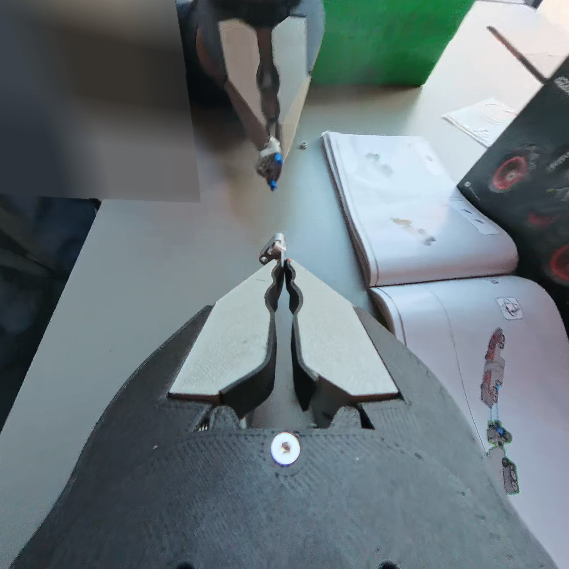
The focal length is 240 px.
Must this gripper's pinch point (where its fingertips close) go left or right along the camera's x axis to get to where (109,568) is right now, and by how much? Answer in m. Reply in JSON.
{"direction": "left", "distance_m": 0.026}

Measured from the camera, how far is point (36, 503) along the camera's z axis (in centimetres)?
12.1

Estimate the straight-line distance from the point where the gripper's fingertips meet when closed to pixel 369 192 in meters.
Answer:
0.137

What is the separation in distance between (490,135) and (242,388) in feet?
1.382

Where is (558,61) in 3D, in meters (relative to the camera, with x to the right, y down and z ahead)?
(0.487, -0.395, 0.424)

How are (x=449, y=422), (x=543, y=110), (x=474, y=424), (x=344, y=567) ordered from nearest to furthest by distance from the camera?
(x=344, y=567) < (x=449, y=422) < (x=474, y=424) < (x=543, y=110)

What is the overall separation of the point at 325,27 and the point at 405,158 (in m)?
0.178

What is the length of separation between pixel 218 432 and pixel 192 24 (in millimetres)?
333

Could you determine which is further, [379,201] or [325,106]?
[325,106]

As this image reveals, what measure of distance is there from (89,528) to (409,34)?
0.465m

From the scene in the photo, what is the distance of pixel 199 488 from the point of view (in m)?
0.044

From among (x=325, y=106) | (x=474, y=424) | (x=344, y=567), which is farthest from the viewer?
(x=325, y=106)

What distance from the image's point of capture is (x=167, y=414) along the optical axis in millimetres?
59

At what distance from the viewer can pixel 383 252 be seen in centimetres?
19.1

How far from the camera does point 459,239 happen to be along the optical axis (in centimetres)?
20.0

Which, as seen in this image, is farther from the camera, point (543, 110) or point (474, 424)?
point (543, 110)

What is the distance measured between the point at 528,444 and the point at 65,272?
0.394 meters

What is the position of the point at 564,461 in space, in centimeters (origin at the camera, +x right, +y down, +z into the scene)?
(17.0, 10.7, 14.5)

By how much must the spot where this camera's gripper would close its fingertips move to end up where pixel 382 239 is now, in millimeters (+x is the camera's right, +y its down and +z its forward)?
(81, -23, 45)

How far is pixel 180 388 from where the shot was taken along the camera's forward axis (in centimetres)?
6.5

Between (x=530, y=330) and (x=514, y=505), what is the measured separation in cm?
10.7

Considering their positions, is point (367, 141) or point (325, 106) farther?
point (325, 106)

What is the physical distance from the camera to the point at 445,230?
206 millimetres

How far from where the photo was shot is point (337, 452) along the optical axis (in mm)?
49

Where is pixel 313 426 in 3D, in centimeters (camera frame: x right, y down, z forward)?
(1.8, 8.7, 14.6)

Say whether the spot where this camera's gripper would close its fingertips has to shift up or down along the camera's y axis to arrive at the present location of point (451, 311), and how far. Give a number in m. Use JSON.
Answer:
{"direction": "down", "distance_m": 0.033}

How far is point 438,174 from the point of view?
25.8 cm
